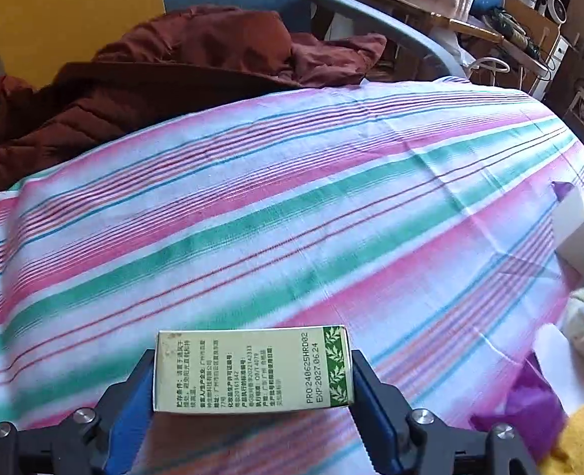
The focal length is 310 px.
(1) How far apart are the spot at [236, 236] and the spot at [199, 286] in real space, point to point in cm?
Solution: 3.5 cm.
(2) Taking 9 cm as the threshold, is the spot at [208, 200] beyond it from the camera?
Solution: Yes.
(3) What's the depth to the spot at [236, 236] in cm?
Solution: 16.5 cm.
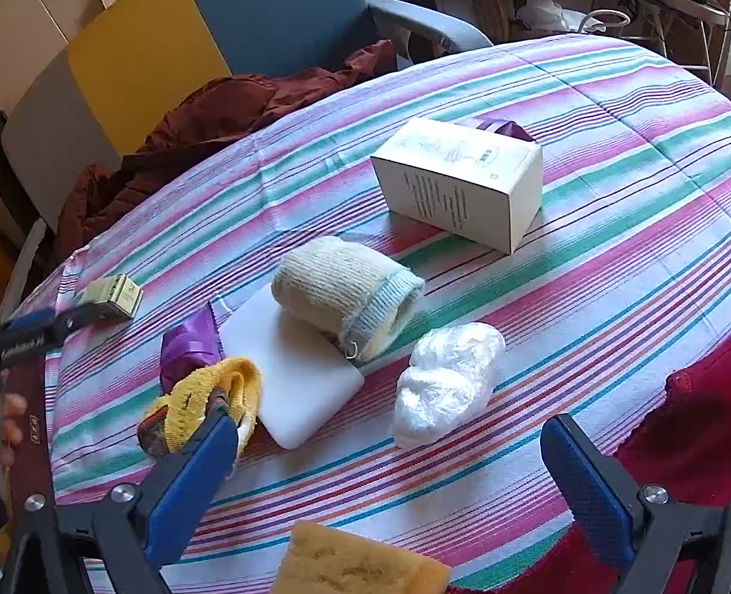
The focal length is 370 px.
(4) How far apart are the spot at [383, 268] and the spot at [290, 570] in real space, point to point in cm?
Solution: 15.4 cm.
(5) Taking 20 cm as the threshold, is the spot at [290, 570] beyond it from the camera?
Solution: No.
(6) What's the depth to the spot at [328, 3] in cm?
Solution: 66.8 cm.
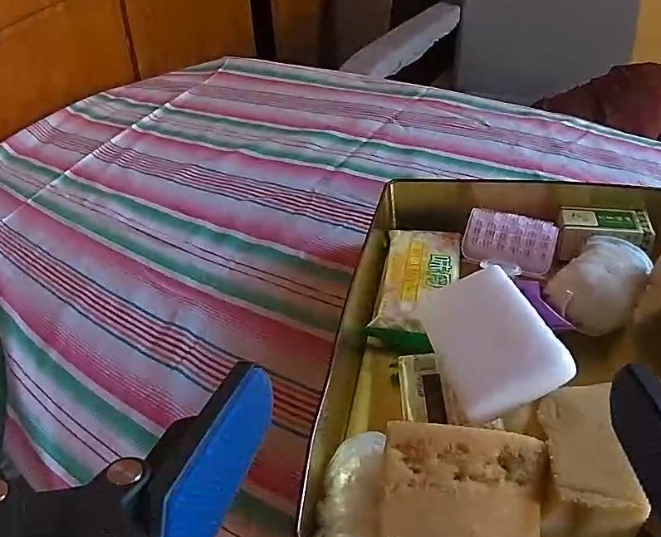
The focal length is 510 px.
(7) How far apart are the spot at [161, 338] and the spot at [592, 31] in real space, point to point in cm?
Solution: 94.2 cm.
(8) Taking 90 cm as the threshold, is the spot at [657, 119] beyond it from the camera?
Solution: No.
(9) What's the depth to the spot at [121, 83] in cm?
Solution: 87.9 cm.
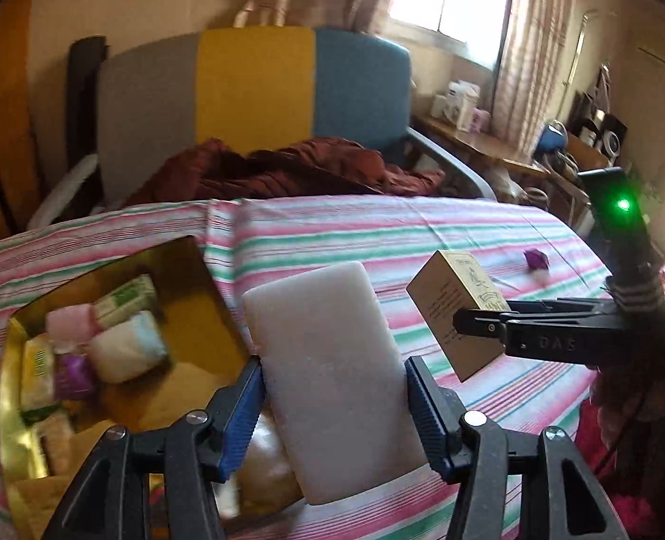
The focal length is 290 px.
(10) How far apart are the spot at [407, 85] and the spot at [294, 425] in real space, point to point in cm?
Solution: 113.4 cm.
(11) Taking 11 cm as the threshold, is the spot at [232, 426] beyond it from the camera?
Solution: No.
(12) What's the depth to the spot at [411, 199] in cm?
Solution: 53.9 cm.
